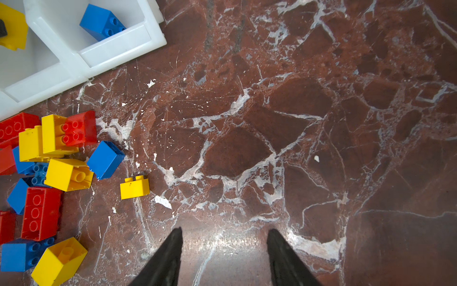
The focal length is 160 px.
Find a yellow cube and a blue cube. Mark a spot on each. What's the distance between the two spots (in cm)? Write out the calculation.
Yellow cube: pixel (62, 257), depth: about 20.5 cm
Blue cube: pixel (107, 157), depth: about 21.8 cm
Offset in the image plane: about 12.8 cm
Depth offset = 21.8 - 20.5 = 1.3 cm
Distance = sqrt(offset in the image plane^2 + depth offset^2) = sqrt(12.8^2 + 1.3^2) = 12.9 cm
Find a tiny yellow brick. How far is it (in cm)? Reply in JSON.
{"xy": [69, 175], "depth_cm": 20.7}
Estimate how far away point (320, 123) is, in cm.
19.6
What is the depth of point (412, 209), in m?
0.17
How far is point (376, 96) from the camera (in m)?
0.19
